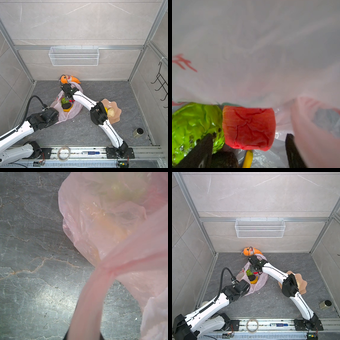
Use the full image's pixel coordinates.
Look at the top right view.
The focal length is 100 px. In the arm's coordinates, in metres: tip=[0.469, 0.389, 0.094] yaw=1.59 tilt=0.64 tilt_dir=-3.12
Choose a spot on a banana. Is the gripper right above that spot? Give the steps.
Banana: at (248, 160)
Going straight down, the gripper lands at: (251, 132)
Gap right in the picture ≈ -0.004 m
Gap up in the picture ≈ -0.052 m
Picture right, in the arm's axes = (cos(yaw), sin(yaw)) = (cos(1.59), sin(1.59)) = (-0.019, 1.000)
Picture up, in the arm's axes = (-sin(yaw), cos(yaw)) = (-1.000, -0.019)
Move = gap right × picture right + gap up × picture up = -0.004 × (-0.019, 1.000) + (-0.052) × (-1.000, -0.019) = (0.052, -0.003) m
Goal = tip + move = (0.469, 0.389) + (0.052, -0.003) = (0.521, 0.386) m
Length of the move = √(0.052² + (-0.003)²) = 0.052 m
Lined up (within 0.02 m)? 0.052 ≥ 0.02, so no
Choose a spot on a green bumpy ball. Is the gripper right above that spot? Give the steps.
Green bumpy ball: at (193, 127)
Going straight down, the gripper lands at: (251, 132)
Gap right in the picture ≈ -0.065 m
Gap up in the picture ≈ 0.004 m
Picture right, in the arm's axes = (cos(yaw), sin(yaw)) = (cos(1.59), sin(1.59)) = (-0.019, 1.000)
Picture up, in the arm's axes = (-sin(yaw), cos(yaw)) = (-1.000, -0.019)
Move = gap right × picture right + gap up × picture up = -0.065 × (-0.019, 1.000) + 0.004 × (-1.000, -0.019) = (-0.003, -0.065) m
Goal = tip + move = (0.469, 0.389) + (-0.003, -0.065) = (0.466, 0.324) m
Length of the move = √((-0.003)² + (-0.065)²) = 0.065 m
Lined up (within 0.02 m)? 0.065 ≥ 0.02, so no
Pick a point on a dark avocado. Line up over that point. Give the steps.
Dark avocado: at (224, 160)
Going straight down, the gripper lands at: (251, 132)
Gap right in the picture ≈ -0.037 m
Gap up in the picture ≈ -0.042 m
Picture right, in the arm's axes = (cos(yaw), sin(yaw)) = (cos(1.59), sin(1.59)) = (-0.019, 1.000)
Picture up, in the arm's axes = (-sin(yaw), cos(yaw)) = (-1.000, -0.019)
Move = gap right × picture right + gap up × picture up = -0.037 × (-0.019, 1.000) + (-0.042) × (-1.000, -0.019) = (0.043, -0.036) m
Goal = tip + move = (0.469, 0.389) + (0.043, -0.036) = (0.512, 0.353) m
Length of the move = √(0.043² + (-0.036)²) = 0.056 m
Lined up to begin with (within 0.02 m)? 0.056 ≥ 0.02, so no
